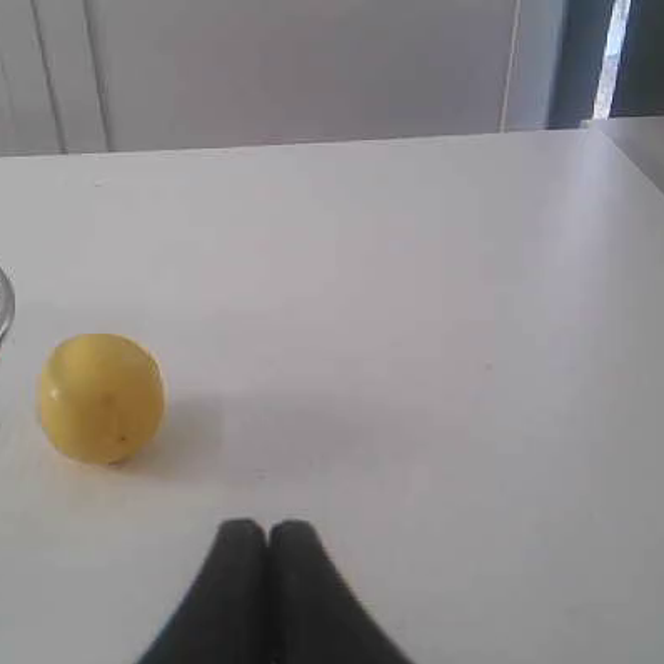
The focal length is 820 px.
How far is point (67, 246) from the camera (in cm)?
56.5
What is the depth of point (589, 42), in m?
1.053
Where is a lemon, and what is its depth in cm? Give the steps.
Position in the image: (102, 397)
Opposite edges: (102, 334), (102, 464)
Size in the image = 464 − 334 = 130 px
True size ≈ 5.9 cm
Depth = focal length × true size ÷ size in the image = 820 × 5.9 ÷ 130 = 37.2 cm
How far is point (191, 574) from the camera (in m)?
0.323
